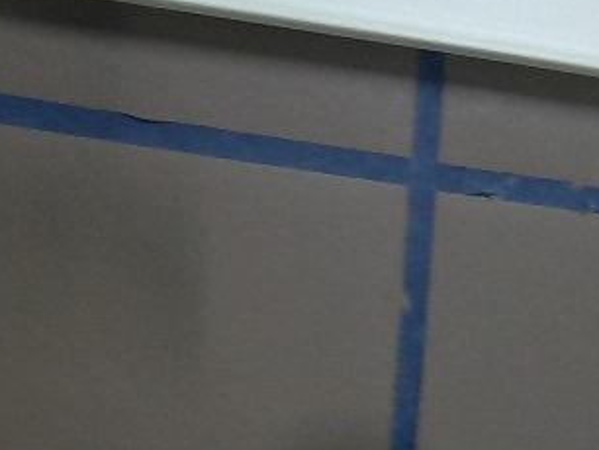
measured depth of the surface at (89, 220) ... 0.292 m
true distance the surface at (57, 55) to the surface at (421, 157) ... 0.125 m
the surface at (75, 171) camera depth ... 0.293 m
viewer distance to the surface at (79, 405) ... 0.282 m
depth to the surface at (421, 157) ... 0.315 m
